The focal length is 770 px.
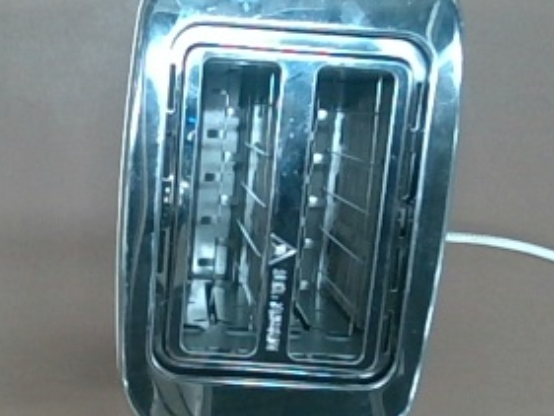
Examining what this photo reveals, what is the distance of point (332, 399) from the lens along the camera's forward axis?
382mm

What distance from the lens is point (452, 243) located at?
56.8cm

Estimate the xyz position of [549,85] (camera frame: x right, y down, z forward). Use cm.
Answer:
(18.5, -8.4, 56.2)

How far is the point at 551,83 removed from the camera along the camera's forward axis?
56.2 cm

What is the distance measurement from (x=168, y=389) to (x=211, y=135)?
0.127 meters

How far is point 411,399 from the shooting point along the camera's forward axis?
39.0 cm

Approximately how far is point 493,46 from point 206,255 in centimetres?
28.4

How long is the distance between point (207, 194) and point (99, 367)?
22.6 cm

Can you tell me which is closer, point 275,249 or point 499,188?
point 275,249

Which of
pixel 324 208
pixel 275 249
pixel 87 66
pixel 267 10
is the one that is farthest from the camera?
pixel 87 66

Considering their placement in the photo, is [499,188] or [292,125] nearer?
[292,125]

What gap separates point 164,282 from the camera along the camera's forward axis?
0.361 m

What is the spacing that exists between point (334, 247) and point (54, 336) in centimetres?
22.6

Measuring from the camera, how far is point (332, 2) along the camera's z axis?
1.147ft

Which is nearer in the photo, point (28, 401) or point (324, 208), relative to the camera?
point (324, 208)

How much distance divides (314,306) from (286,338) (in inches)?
2.85

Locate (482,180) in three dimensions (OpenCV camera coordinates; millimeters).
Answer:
(142, -19, 565)

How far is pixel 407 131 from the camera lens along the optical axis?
0.366m

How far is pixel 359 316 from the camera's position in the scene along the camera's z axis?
15.67 inches

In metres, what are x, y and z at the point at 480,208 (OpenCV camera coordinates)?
(0.142, 0.001, 0.567)

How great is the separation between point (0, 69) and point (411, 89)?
11.53 inches

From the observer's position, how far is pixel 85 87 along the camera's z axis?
519 millimetres

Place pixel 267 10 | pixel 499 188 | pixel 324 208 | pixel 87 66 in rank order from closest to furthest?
pixel 267 10 → pixel 324 208 → pixel 87 66 → pixel 499 188
